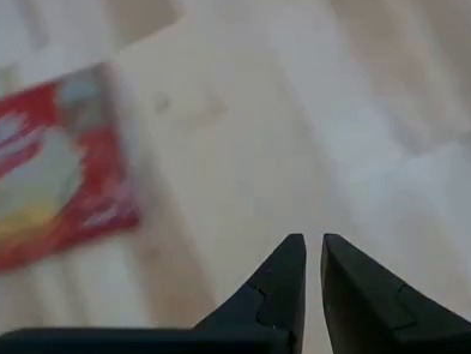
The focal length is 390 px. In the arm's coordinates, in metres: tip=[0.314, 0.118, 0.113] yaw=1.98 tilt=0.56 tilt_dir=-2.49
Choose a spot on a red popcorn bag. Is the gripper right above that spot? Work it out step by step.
Red popcorn bag: pixel (11, 187)
Where the gripper would land: (327, 255)
Gap right in the picture ~ -0.204 m
Gap up in the picture ~ 0.043 m
Picture right, in the arm's axes = (cos(yaw), sin(yaw)) = (cos(1.98), sin(1.98)) = (-0.398, 0.917)
Picture up, in the arm's axes = (-sin(yaw), cos(yaw)) = (-0.917, -0.398)
Move = gap right * picture right + gap up * picture up = -0.204 * (-0.398, 0.917) + 0.043 * (-0.917, -0.398) = (0.042, -0.204) m
Goal = tip + move = (0.314, 0.118) + (0.042, -0.204) = (0.356, -0.086) m
Length of the move = sqrt(0.042**2 + (-0.204)**2) = 0.208 m
Lined up (within 0.02 m)? 0.208 >= 0.02, so no
